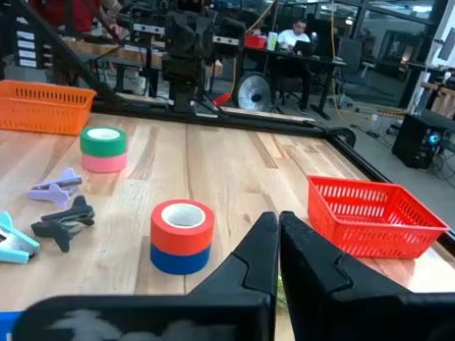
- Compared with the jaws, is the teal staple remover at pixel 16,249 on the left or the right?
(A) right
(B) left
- (B)
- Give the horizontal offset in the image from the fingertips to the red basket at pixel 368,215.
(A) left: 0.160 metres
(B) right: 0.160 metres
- (B)
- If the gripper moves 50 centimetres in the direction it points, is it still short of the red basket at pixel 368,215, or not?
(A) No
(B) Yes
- (A)
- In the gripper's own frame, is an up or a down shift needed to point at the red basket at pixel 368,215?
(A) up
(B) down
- (B)
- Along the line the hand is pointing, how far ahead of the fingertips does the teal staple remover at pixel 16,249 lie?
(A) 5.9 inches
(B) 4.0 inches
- (A)
